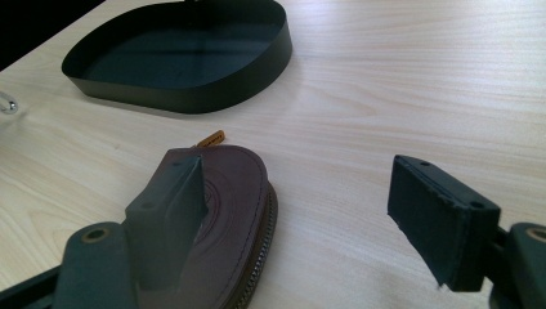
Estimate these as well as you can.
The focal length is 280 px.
more remote of point <496, 254> and point <435, 99> - Point <435, 99>
point <139, 160> depth value - 23.1cm
estimated depth of point <57, 236> - 20.3cm
depth reading for point <423, 107> - 19.1cm
camera proximity point <320, 49> vs point <389, 286> - Point <389, 286>
